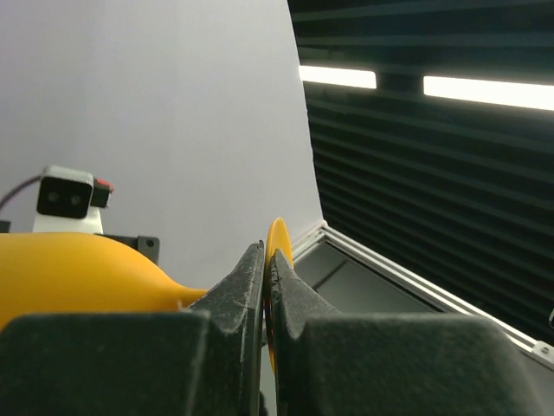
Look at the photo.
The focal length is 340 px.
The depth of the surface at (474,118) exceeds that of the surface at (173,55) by 1.24 m.
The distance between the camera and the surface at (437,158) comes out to 2.13 m.
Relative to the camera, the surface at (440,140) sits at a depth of 2.05 m.
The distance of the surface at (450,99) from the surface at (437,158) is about 0.40 m.
